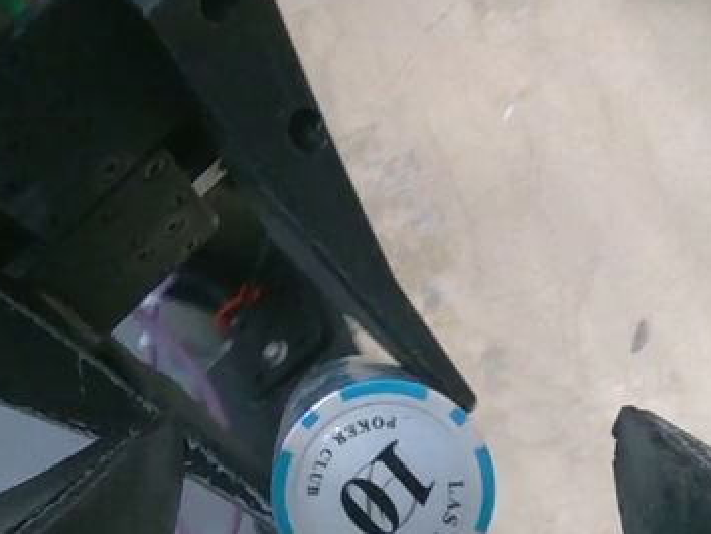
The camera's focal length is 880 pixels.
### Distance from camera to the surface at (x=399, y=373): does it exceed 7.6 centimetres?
Yes.

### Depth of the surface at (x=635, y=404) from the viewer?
36.9 centimetres.

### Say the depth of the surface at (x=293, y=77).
16.3 centimetres.

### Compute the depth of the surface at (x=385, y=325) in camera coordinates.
18.7 centimetres.

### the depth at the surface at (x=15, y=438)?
74.2 centimetres.

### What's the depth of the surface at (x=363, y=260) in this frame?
18.3 centimetres.

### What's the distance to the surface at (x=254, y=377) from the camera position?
53.8 centimetres.

